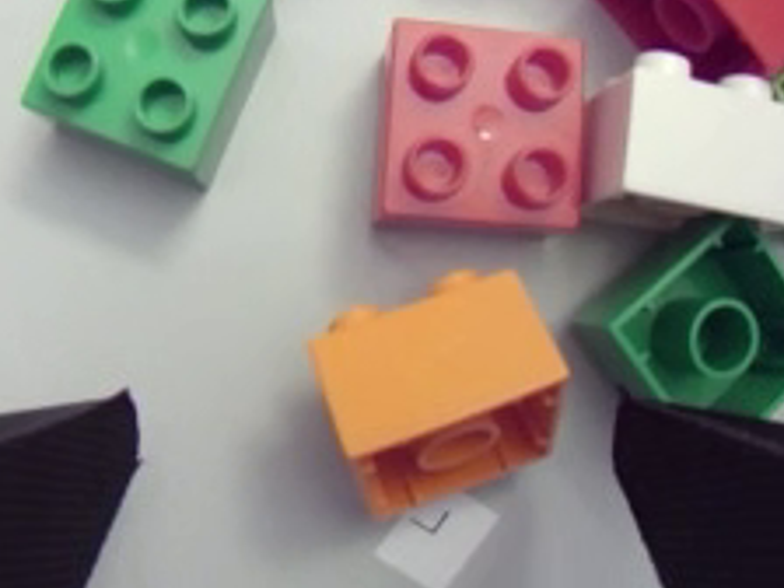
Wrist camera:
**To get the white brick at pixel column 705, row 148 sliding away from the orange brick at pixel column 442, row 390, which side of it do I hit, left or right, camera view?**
left

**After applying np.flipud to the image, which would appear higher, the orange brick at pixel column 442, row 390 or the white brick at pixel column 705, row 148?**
the orange brick

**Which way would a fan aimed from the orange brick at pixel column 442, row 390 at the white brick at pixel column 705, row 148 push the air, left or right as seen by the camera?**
right

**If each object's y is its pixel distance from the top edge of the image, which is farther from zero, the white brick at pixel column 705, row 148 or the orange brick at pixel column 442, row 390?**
the orange brick

